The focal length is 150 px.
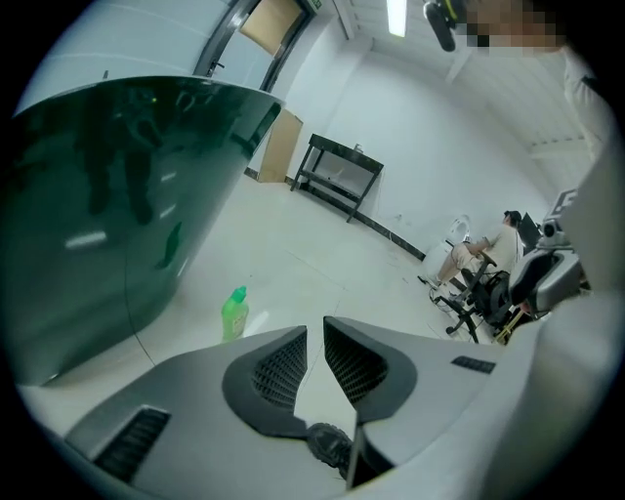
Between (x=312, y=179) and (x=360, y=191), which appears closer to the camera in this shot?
(x=312, y=179)

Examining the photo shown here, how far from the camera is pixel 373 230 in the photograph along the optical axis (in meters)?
2.152

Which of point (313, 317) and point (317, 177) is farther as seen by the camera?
point (317, 177)

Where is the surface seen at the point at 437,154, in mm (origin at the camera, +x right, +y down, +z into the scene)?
(1684, -1265, 1435)

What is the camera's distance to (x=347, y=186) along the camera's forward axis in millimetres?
2086

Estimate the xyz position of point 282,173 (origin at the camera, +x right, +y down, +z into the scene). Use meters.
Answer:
(-0.460, -1.144, 2.085)

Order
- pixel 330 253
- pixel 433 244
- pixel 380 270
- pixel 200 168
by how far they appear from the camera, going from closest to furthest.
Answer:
pixel 200 168 < pixel 330 253 < pixel 380 270 < pixel 433 244

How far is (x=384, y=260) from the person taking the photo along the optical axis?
55.95 inches

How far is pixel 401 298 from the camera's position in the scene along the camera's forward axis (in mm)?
1003

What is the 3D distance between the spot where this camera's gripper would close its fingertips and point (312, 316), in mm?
536

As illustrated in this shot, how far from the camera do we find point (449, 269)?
52.22 inches

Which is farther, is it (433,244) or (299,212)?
(433,244)

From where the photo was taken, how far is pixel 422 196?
1743 millimetres

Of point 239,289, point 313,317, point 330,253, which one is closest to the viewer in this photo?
point 239,289

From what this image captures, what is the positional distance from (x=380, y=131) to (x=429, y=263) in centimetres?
197.4

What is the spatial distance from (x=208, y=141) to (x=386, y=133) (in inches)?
91.13

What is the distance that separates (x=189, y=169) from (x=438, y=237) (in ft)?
8.779

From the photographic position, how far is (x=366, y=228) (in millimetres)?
2093

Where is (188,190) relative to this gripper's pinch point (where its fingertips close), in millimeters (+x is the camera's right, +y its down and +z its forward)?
(-220, -152, 90)

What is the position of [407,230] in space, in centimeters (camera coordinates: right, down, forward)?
(143.5, -26.5, 201.3)

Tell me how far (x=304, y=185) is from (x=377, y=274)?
6.065 feet

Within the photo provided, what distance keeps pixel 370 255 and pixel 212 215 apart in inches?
52.63

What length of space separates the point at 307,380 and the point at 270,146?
2.108 meters

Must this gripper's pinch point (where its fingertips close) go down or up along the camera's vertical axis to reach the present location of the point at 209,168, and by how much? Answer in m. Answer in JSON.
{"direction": "up", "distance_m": 0.192}

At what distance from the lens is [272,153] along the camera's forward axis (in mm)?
1671

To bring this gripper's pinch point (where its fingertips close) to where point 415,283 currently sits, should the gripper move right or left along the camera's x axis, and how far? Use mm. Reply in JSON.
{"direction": "right", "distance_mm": 1041}

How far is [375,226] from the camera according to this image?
217.5 centimetres
